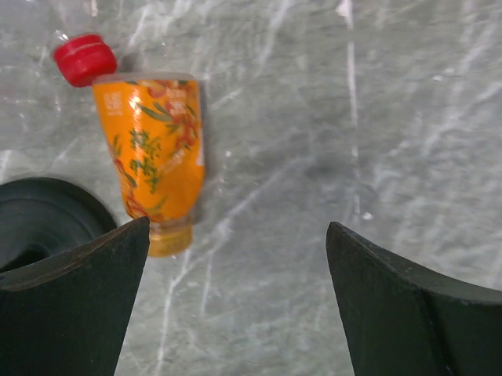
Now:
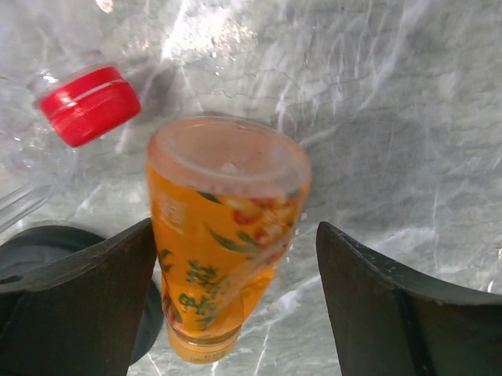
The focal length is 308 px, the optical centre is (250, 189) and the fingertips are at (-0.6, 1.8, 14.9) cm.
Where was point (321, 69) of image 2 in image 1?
[229, 52]
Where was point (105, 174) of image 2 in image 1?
[82, 129]
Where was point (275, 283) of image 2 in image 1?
[212, 212]
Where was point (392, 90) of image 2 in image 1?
[272, 65]
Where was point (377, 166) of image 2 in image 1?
[270, 114]
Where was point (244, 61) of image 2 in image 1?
[182, 48]
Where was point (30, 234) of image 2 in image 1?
[12, 182]
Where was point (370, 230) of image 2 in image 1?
[274, 161]
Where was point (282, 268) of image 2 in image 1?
[216, 198]
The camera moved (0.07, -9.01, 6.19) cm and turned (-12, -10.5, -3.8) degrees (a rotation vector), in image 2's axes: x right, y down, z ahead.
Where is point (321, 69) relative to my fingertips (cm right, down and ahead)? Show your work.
In image 1: (229, 52)
Lens distortion: small
Corrected for the turn = (229, 52) rotated by (12, 10.5, 3.8) degrees = (300, -35)
Disparity in y = -35 - 69 = -104 px
Pixels from centre = -35 - 189 = -224 px
Depth = (focal length * move down - pixels from centre * move ahead) / disparity = (308 * (-9.01) - (-224) * 6.19) / (-104) = (-2775.08 - (-1386.56)) / (-104) = -1388.52 / (-104) = 13.4 cm
Right of the camera = (x - centre x) * depth / focal length = (321 - 250) * 13.4 / 308 = 3.1 cm
Down from the camera = (y - centre y) * depth / focal length = (69 - 189) * 13.4 / 308 = -5.2 cm
Offset = (right, down, depth) - fingertips = (3.1, -5.2, 13.4) - (-0.6, 1.8, 14.9) = (3.7, -7.0, -1.5) cm
If I closed now, would that point be between the fingertips? no
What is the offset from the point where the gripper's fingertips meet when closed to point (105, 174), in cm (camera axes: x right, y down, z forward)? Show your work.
In image 1: (82, 129)
Lens distortion: small
Corrected for the turn = (82, 129) rotated by (12, 10.5, 3.8) degrees = (147, 56)
Disparity in y = 56 - 174 = -118 px
Pixels from centre = 56 - 189 = -133 px
Depth = (focal length * move down - pixels from centre * move ahead) / disparity = (308 * (-9.01) - (-133) * 6.19) / (-118) = (-2775.08 - (-823.27)) / (-118) = -1951.81 / (-118) = 16.5 cm
Right of the camera = (x - centre x) * depth / focal length = (105 - 250) * 16.5 / 308 = -7.8 cm
Down from the camera = (y - centre y) * depth / focal length = (174 - 189) * 16.5 / 308 = -0.8 cm
Offset = (right, down, depth) - fingertips = (-7.8, -0.8, 16.5) - (-0.6, 1.8, 14.9) = (-7.2, -2.6, 1.6) cm
If I closed now, would that point be between the fingertips? no
